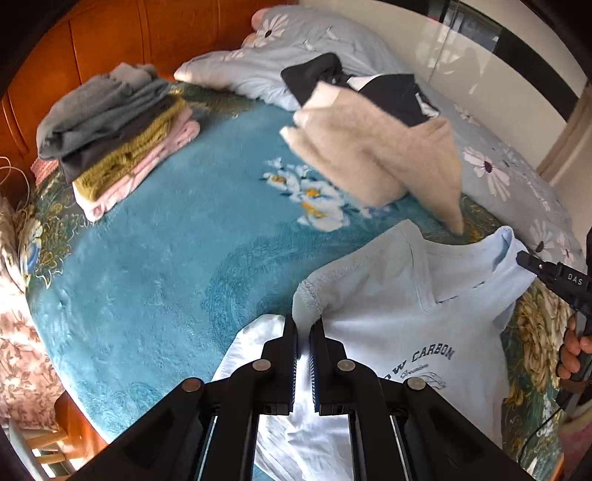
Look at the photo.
| Euclidean pixel (411, 162)–the teal floral blanket at (155, 266) | 42.3 cm |
| proximity winner the beige fuzzy sweater at (377, 155) vs the teal floral blanket at (155, 266) | the teal floral blanket |
| pixel (348, 182) rearward offset from pixel (256, 370) | 27.5 cm |
| the dark garment at (385, 89) vs the light blue T-shirt at (414, 318) farther | the dark garment |
| sensor-to-pixel (370, 107) distance | 40.0 cm |
| pixel (322, 287) camera range | 12.2 cm |
| pixel (109, 211) distance from lens | 29.7 cm |
| pixel (411, 162) distance from viewpoint | 32.1 cm |
